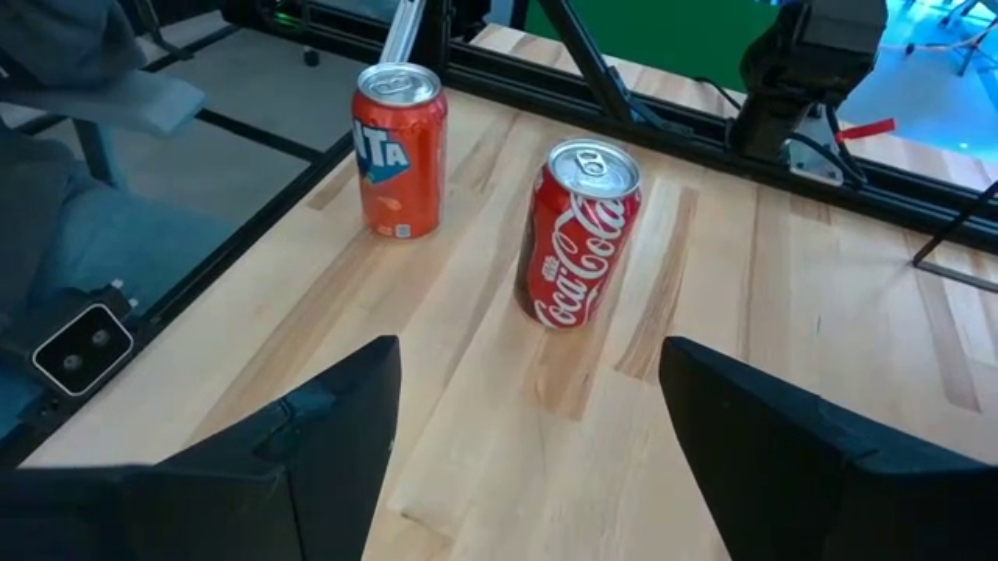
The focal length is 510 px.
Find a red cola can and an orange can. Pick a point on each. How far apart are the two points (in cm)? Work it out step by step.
Red cola can: pixel (582, 234), depth ≈ 29.2 cm
Orange can: pixel (399, 151), depth ≈ 34.1 cm
Offset across the image ≈ 12.9 cm
Depth offset = 34.1 - 29.2 = 4.9 cm
Distance = sqrt(offset across the image^2 + depth offset^2) = sqrt(12.9^2 + 4.9^2) = 13.8 cm
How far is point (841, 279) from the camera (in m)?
0.43
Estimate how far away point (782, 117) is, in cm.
46.9
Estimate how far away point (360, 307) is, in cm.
36.3
